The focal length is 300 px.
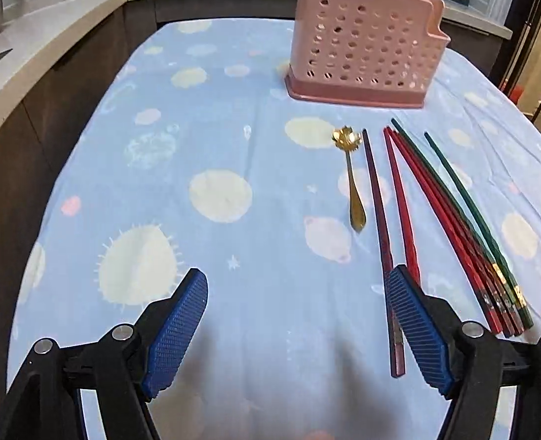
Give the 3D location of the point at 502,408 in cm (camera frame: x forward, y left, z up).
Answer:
(13.4, -15.5, -13.9)

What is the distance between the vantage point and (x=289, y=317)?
0.18 meters

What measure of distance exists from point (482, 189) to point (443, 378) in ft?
0.89

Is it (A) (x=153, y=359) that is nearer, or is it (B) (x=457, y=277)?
(A) (x=153, y=359)

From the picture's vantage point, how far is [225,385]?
0.15 metres

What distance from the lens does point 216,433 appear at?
0.447 feet

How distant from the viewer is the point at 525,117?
38.2 centimetres

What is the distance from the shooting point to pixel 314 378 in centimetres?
15.9

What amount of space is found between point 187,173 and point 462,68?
1.865 feet

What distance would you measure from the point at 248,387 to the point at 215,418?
0.03 meters

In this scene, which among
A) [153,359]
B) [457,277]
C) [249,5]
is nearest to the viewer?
[153,359]

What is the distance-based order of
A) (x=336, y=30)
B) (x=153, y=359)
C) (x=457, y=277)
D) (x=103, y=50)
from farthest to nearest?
(x=103, y=50), (x=336, y=30), (x=457, y=277), (x=153, y=359)

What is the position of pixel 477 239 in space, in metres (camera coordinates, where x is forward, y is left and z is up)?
(0.216, -0.175, -0.021)

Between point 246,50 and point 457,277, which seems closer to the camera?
point 457,277

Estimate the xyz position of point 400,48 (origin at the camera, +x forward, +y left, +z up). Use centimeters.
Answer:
(27.1, -14.0, 18.6)

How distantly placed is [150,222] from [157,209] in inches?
0.51

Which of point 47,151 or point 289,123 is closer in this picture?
point 289,123

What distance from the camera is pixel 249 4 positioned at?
0.66 m

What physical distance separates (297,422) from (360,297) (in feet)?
0.30

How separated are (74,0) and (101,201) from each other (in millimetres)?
732

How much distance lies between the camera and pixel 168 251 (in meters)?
0.20

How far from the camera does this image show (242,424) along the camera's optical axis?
0.14 meters

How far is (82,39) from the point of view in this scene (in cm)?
43.5
